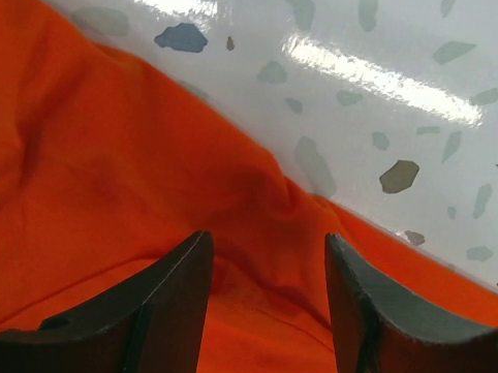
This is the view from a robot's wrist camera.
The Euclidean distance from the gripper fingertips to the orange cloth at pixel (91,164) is 74 mm.
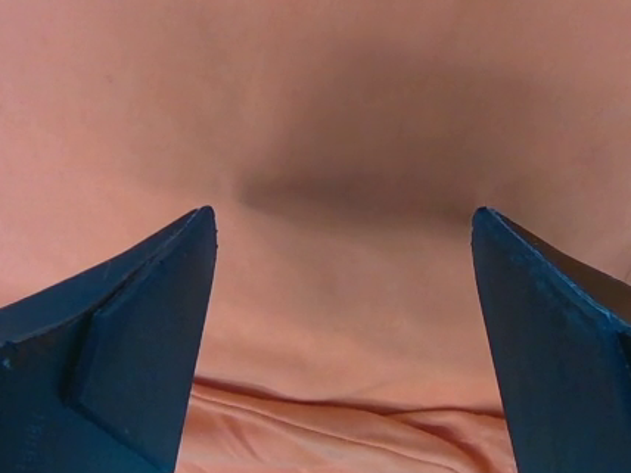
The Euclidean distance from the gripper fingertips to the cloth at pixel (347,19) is 51 mm.
